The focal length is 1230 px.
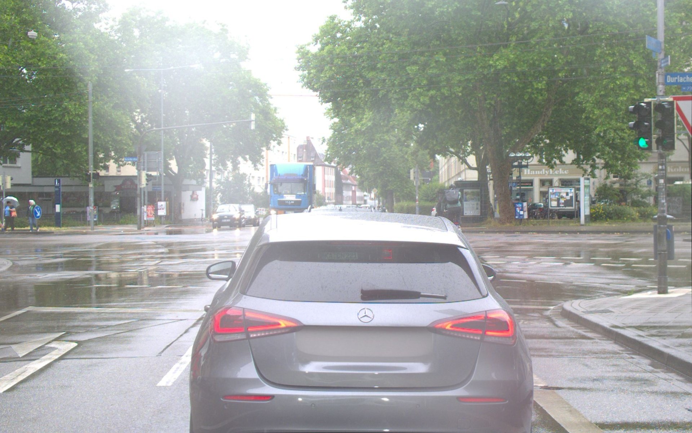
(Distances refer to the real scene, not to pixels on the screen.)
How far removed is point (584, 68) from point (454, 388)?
68809 millimetres

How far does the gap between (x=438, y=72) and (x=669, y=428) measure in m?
52.9

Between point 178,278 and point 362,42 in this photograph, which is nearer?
point 178,278

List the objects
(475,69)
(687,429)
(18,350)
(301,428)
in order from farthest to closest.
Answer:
(475,69) > (18,350) > (687,429) > (301,428)

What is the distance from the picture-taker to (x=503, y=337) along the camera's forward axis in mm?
5843

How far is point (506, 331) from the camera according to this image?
5905mm

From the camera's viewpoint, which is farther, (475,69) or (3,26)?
(3,26)

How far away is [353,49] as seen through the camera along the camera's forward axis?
6374 centimetres

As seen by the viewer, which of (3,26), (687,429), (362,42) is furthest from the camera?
(3,26)

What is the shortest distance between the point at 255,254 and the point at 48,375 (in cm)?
552

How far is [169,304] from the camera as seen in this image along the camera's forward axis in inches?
229

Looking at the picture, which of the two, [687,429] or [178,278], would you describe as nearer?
[178,278]

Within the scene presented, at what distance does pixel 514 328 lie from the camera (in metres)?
5.85

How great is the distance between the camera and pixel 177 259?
5.84 m

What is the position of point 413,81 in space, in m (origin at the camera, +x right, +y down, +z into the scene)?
(3.48, -6.42, 61.19)

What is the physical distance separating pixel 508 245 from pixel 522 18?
67.9 meters

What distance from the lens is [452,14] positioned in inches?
2366

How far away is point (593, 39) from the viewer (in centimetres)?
6264

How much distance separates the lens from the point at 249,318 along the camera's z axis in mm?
5835

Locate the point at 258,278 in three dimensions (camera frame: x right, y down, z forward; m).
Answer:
(-0.41, 0.31, 5.87)

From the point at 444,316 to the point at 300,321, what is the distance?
2.25ft

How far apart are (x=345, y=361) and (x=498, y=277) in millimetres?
825

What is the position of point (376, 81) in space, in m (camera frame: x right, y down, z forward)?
(1.82, -7.19, 68.18)
